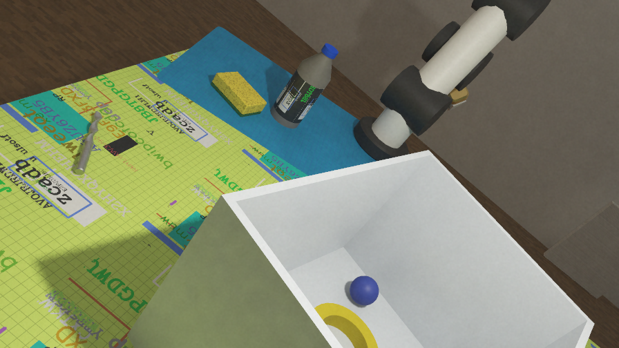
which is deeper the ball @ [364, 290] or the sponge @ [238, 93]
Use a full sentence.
Of the pair the ball @ [364, 290] and the sponge @ [238, 93], the one farther out is the sponge.

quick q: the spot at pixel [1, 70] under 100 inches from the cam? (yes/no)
yes

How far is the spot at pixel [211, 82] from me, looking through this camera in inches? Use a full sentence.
Relative to the camera, the spot at pixel [211, 82] sits at a depth of 37.0 inches.

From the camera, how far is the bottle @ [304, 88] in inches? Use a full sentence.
By my estimate, the bottle @ [304, 88] is 36.9 inches from the camera.

